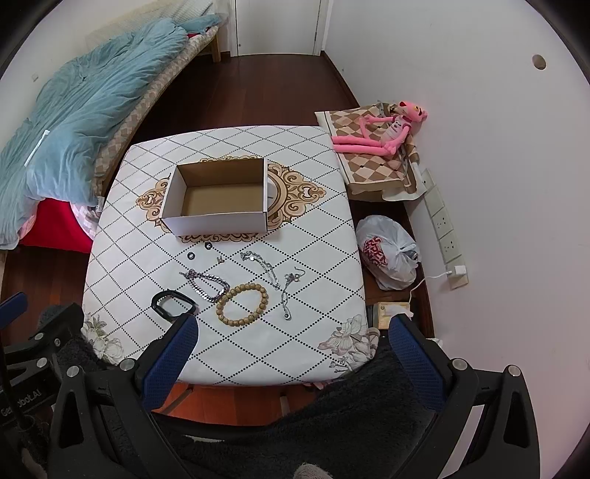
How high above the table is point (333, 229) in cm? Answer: It's 0.0 cm up.
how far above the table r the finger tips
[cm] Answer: I'd estimate 23.1 cm.
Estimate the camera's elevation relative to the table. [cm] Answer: The camera is at 36.4 cm.
